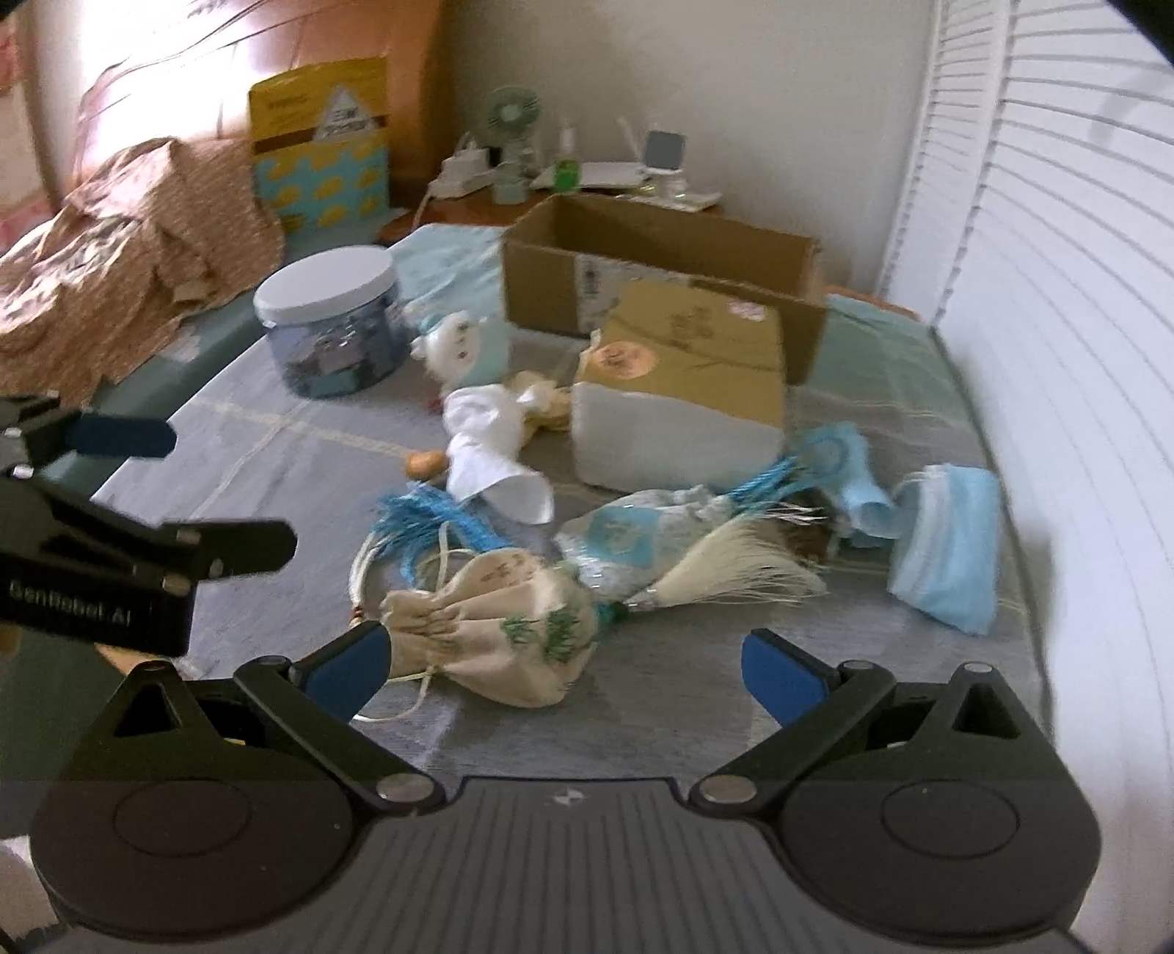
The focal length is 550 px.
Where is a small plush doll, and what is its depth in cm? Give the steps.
Location: (470, 346)
Edge pixels: (423, 362), (510, 338)
Size in the image = √((510 - 423)² + (362 - 338)²) = 90 px
True size ≈ 5.0 cm
Distance = focal length · true size / size in the image = 550 · 5.0 / 90 = 30.6 cm
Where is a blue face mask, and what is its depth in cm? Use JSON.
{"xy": [947, 551], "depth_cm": 20.5}
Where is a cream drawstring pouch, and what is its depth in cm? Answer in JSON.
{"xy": [514, 624], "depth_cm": 17.9}
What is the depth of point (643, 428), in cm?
23.9
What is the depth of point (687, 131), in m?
0.83
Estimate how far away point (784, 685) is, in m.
0.10
